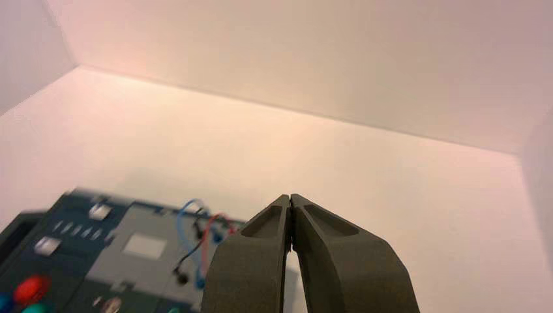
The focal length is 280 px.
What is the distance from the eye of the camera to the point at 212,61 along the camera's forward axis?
2.076ft

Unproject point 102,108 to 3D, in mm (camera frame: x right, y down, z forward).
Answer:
(-417, -112, 666)

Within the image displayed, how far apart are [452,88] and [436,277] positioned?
1.069 ft

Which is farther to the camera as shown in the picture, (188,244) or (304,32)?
(304,32)

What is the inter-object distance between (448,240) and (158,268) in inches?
16.73

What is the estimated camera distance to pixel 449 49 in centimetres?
45.4

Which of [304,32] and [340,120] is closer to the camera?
[304,32]

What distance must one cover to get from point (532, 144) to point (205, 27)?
668 mm

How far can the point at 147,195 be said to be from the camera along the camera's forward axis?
499mm

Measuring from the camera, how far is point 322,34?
0.507 meters

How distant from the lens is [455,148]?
22.15 inches

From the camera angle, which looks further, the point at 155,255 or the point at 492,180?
the point at 492,180

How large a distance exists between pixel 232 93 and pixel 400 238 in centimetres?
47.9

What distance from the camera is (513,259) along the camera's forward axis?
411mm

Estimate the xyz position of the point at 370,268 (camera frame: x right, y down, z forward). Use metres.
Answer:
(0.024, 0.029, 0.071)

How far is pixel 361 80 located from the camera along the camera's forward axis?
545 millimetres

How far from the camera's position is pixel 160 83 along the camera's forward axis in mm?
735
